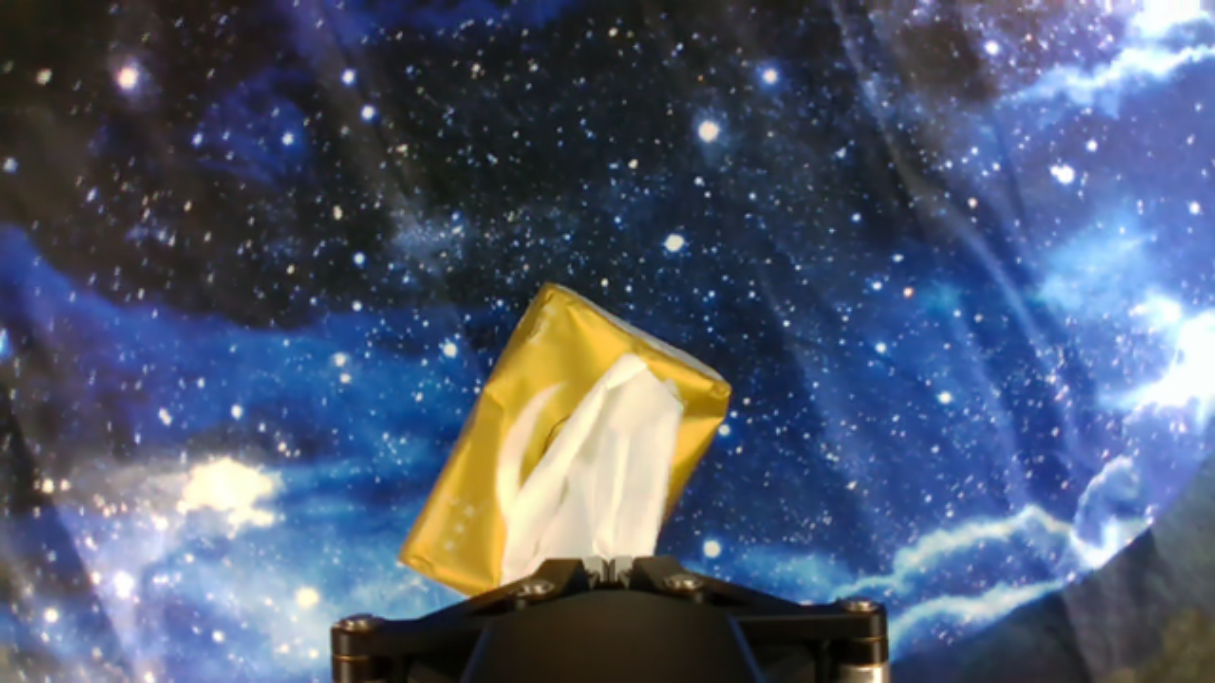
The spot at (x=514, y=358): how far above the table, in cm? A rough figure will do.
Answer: 5
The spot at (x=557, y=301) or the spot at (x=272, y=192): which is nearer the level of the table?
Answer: spot at (x=272, y=192)
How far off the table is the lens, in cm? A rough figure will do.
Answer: 40
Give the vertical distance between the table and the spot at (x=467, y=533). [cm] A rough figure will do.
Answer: 5
